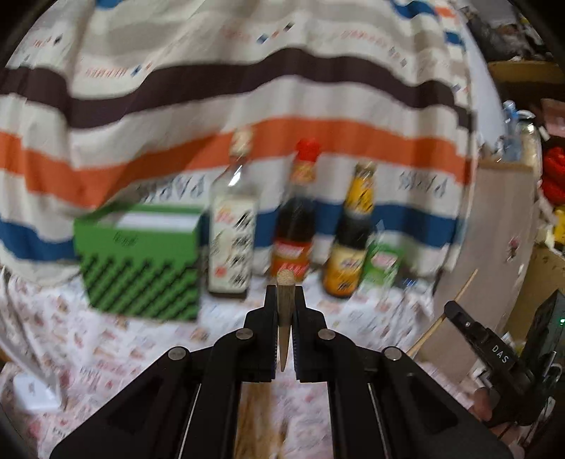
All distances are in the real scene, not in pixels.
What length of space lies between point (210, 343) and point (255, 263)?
155mm

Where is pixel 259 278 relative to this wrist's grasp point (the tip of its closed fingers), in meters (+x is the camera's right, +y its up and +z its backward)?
(-0.039, -0.042, -0.248)

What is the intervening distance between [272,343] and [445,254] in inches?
19.07

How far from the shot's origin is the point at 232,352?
0.06 metres

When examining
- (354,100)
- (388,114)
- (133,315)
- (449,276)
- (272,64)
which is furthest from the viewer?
(449,276)

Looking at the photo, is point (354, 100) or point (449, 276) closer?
point (354, 100)

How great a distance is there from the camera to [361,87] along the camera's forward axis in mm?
275

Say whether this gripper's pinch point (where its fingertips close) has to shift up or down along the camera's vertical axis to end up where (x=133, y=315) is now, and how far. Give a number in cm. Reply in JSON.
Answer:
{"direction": "down", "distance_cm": 7.4}

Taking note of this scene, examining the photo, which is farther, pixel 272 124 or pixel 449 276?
pixel 449 276

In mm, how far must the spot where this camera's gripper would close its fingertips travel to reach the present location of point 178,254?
150

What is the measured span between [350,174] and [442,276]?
347mm

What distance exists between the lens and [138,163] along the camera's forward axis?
25.0 cm

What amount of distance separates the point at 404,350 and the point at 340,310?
1.061 ft

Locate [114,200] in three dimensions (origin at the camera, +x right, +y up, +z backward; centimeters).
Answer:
(-27.5, 5.8, -27.8)

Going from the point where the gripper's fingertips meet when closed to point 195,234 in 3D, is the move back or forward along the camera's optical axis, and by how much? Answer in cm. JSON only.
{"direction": "forward", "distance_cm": 9.5}

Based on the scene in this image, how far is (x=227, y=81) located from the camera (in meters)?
0.27

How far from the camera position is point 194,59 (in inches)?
7.86

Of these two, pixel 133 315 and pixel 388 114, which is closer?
pixel 133 315

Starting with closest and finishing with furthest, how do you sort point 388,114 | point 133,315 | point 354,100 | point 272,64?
point 133,315 < point 272,64 < point 354,100 < point 388,114

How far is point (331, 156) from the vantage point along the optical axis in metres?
0.33

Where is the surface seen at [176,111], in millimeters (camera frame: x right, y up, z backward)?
(-142, 170, -235)

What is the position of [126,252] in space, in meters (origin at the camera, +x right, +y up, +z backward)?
(-0.178, -0.020, -0.205)

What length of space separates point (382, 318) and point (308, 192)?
30.9cm

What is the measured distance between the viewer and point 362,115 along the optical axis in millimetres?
296

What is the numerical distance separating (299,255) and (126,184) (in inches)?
11.67

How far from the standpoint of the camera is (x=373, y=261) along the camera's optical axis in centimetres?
38.7

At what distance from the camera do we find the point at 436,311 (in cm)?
40.7
